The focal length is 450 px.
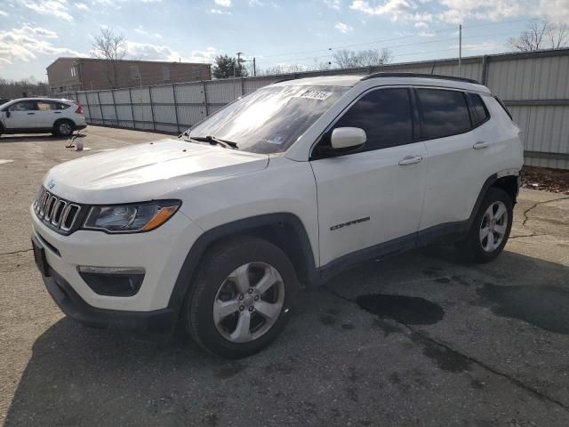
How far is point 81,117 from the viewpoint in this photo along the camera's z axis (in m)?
20.2

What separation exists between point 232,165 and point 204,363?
129cm

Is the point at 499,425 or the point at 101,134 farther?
the point at 101,134

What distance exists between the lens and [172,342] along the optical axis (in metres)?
3.13

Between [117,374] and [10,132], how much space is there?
65.6ft

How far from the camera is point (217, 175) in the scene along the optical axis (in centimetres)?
269

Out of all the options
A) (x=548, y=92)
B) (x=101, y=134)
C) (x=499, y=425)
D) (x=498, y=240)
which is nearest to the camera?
(x=499, y=425)

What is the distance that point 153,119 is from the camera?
80.8 ft

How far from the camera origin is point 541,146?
9656 millimetres

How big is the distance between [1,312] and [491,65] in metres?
10.4

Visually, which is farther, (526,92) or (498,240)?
(526,92)

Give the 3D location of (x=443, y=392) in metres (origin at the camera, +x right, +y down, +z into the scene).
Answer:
(0.93, 1.05, 2.62)

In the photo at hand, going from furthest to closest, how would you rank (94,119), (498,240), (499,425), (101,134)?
1. (94,119)
2. (101,134)
3. (498,240)
4. (499,425)

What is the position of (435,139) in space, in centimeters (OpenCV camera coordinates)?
(130, -64, 387)

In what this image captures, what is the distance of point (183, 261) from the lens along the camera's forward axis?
2521 mm

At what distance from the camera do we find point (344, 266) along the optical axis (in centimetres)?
331

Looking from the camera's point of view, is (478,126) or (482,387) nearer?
(482,387)

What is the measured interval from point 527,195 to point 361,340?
610 cm

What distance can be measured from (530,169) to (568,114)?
1.29m

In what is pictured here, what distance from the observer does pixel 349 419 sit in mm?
2406

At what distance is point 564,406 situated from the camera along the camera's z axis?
251cm

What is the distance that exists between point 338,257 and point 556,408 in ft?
5.13

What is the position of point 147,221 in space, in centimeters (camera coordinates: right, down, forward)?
(-75, 5, 245)
